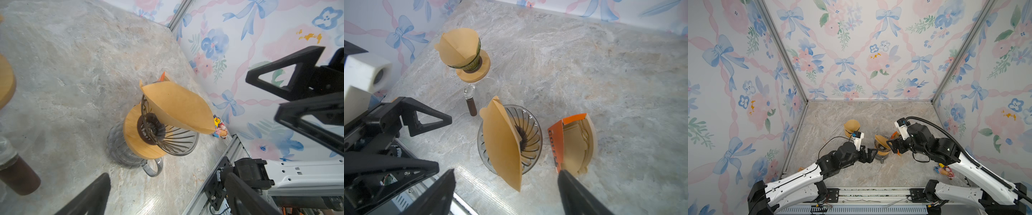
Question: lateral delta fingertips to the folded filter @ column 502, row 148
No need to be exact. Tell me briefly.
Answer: Roughly 5 mm left for the folded filter @ column 502, row 148.

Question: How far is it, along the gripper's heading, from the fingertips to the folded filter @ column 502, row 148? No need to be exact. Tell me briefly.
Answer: 61 mm in the pointing direction.

